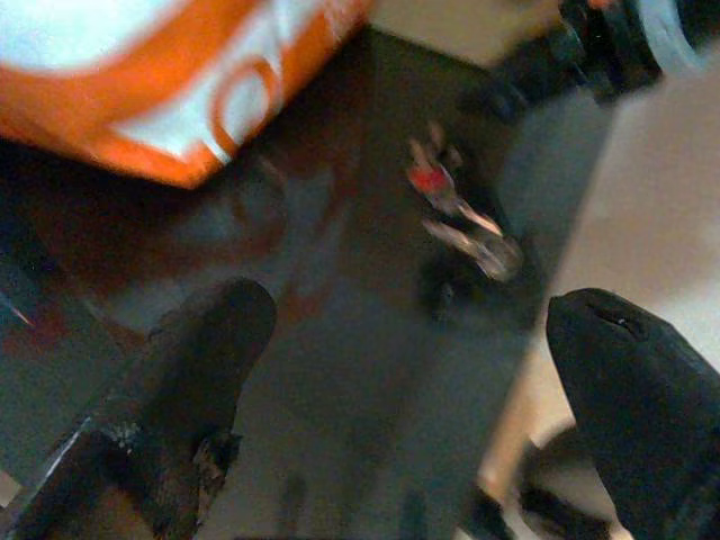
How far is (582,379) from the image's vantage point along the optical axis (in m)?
0.087

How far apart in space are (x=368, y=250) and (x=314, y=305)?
0.046m

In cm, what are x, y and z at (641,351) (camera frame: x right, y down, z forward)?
(4.5, 1.3, 7.3)

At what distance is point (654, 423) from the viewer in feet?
0.222

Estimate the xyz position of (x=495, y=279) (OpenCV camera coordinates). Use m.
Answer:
(0.074, 0.005, 0.255)

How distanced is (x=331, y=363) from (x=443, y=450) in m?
0.065

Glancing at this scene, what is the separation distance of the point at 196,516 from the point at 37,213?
0.261 meters

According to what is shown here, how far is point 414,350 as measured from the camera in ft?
0.754

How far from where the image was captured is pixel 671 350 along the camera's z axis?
7.2 cm

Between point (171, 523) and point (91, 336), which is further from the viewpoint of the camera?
point (91, 336)

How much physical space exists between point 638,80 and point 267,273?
202 millimetres

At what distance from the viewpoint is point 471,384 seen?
0.222 metres

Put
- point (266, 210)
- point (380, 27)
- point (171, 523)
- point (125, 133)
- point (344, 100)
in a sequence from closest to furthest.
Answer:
point (171, 523)
point (125, 133)
point (266, 210)
point (344, 100)
point (380, 27)

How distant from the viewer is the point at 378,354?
0.227m

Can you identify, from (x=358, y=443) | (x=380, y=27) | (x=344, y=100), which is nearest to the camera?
(x=358, y=443)

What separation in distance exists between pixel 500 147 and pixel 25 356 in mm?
299

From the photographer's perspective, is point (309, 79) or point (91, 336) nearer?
point (91, 336)

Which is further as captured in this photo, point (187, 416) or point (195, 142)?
point (195, 142)

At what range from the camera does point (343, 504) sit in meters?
0.190

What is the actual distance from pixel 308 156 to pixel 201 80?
8.1 cm

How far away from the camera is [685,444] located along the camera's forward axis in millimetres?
62

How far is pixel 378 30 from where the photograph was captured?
0.385 meters

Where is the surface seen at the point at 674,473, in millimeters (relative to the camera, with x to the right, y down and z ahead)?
(44, 28, 64)
